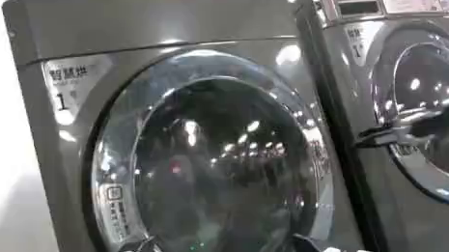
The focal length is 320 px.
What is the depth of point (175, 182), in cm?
68.4
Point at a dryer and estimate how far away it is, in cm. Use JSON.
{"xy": [188, 161], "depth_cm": 70.6}
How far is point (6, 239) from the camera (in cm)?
119.6
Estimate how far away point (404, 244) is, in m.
0.83
